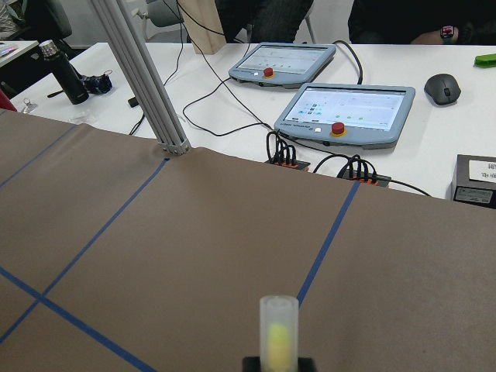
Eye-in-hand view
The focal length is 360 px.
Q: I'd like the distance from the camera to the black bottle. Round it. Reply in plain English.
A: The depth at the black bottle is 1.2 meters.
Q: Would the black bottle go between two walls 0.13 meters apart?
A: yes
